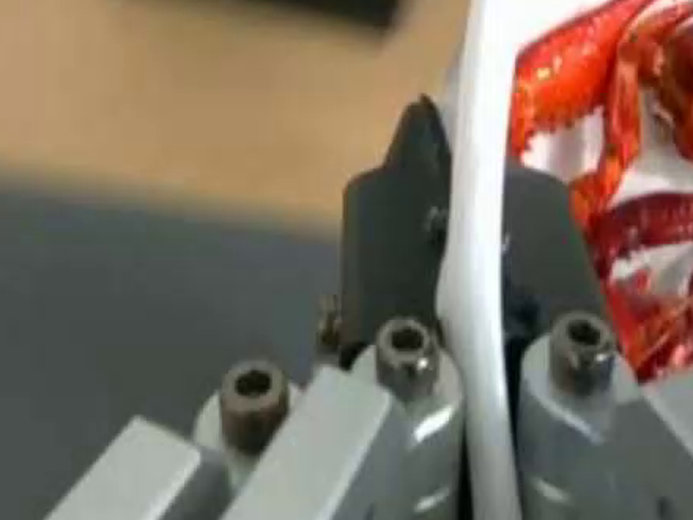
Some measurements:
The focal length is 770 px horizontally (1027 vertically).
Q: How far does the spot at <600, 76> lie from the point of view of this shot?
(A) 400 millimeters
(B) 835 millimeters
(C) 192 millimeters
A: (C) 192 millimeters
Q: Tell me how far into the scene the spot at <570, 375> sits, measured from the camera.
(A) 141 millimeters
(B) 68 millimeters
(C) 204 millimeters
(D) 98 millimeters
A: (D) 98 millimeters
Q: What distance separates the spot at <167, 44> from the camera?
(A) 549 millimeters
(B) 299 millimeters
A: (A) 549 millimeters
Q: Between the spot at <167, 44> and the spot at <106, 211>, what's the distance?
(A) 121 millimeters
(B) 254 millimeters
A: (A) 121 millimeters
Q: what is distance of the spot at <183, 235> to the camera
(A) 2203 millimeters
(B) 483 millimeters
(C) 1031 millimeters
A: (B) 483 millimeters
Q: Are the camera and the spot at <104, 375> less than 1000 millimeters apart?
(A) No
(B) Yes
A: (B) Yes
Q: Would you say the spot at <323, 221> lies more than 400 millimeters from where the camera is?
(A) No
(B) Yes
A: (B) Yes
Q: Camera distance of the spot at <106, 211>?
(A) 101 millimeters
(B) 475 millimeters
(C) 219 millimeters
A: (B) 475 millimeters
